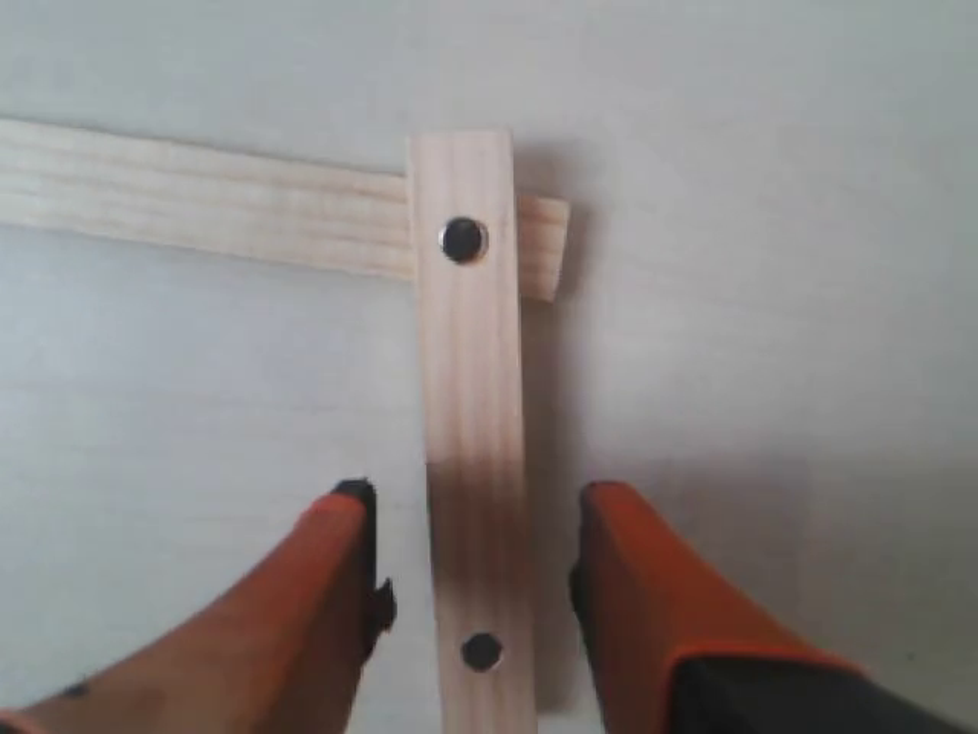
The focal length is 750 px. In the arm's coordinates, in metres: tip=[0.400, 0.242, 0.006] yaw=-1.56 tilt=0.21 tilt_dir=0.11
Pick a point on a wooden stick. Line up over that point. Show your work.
Wooden stick: pixel (460, 175)
Spot straight below the gripper: (483, 534)
Error right in the image ~ -0.004 m
Error up in the image ~ 0.057 m
Image right, in the arm's axes = (cos(yaw), sin(yaw)) = (cos(-1.56), sin(-1.56)) = (0.011, -1.000)
Image up, in the arm's axes = (-sin(yaw), cos(yaw)) = (1.000, 0.011)
Move = error right * image right + error up * image up = -0.004 * (0.011, -1.000) + 0.057 * (1.000, 0.011) = (0.057, 0.005) m
Target = tip + move = (0.400, 0.242) + (0.057, 0.005) = (0.457, 0.247) m
Distance to move = sqrt(0.057**2 + 0.005**2) = 0.057 m
Lined up before the move (within 0.02 m)? 0.057 >= 0.02, so no
